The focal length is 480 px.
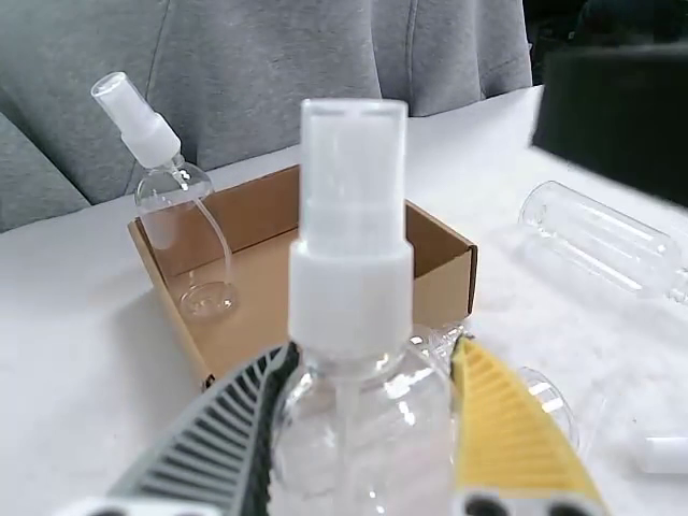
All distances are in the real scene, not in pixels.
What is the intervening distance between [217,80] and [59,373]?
0.296 meters

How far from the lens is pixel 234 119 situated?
1.655 feet

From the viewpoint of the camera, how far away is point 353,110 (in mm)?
82

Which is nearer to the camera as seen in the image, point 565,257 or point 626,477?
point 626,477

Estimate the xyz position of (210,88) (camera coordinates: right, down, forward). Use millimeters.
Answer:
(-131, -166, 471)

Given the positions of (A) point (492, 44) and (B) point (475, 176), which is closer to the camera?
(B) point (475, 176)

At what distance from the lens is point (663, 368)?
25.2cm

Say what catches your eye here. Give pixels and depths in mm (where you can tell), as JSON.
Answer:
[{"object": "cardboard box", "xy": [269, 311], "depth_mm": 342}, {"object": "topless clear bottle", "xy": [602, 242]}]

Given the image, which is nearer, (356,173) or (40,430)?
(356,173)

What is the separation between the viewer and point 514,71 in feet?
1.995

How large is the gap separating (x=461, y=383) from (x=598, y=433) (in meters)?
0.165

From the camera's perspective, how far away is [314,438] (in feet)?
0.332

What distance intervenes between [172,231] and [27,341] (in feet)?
0.504

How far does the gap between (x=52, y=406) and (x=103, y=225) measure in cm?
20.9

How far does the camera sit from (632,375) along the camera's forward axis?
250 millimetres

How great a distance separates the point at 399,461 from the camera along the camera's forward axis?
0.326 ft

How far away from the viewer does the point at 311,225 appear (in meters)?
0.091

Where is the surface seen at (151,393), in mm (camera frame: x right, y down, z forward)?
(-117, 81, 293)
